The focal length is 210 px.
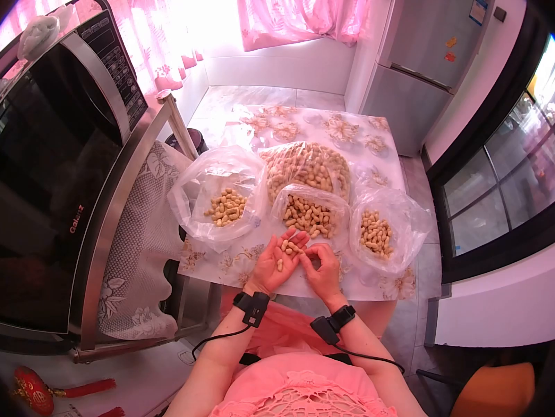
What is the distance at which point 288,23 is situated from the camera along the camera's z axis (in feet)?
3.43

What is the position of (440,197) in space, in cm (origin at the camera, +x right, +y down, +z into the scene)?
(111.2, -7.0, 113.2)

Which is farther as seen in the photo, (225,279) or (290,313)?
(290,313)

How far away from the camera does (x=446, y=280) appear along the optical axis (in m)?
0.89

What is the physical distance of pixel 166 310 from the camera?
1.725 ft

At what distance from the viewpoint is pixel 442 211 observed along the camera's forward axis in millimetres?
1093

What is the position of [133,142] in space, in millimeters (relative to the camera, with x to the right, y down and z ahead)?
(-277, -126, 327)

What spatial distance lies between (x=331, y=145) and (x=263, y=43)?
1144 mm

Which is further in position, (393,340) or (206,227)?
(393,340)

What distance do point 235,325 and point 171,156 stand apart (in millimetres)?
418

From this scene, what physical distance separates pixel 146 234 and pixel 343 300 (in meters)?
0.43

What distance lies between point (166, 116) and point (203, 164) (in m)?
0.15

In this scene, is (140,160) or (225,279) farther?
(225,279)

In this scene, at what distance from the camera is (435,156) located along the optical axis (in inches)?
46.49

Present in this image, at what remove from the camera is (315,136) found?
65.0 cm

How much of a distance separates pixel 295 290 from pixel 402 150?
1418 mm

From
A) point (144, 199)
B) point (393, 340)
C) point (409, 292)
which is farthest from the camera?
point (393, 340)

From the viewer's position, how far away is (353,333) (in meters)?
0.36

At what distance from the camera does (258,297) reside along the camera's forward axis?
37.8 centimetres

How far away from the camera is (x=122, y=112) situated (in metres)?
0.24

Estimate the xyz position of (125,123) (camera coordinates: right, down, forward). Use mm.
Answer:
(-249, -138, 262)

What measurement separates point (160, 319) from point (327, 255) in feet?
1.48

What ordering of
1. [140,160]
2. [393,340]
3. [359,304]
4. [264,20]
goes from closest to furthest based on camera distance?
1. [140,160]
2. [359,304]
3. [393,340]
4. [264,20]
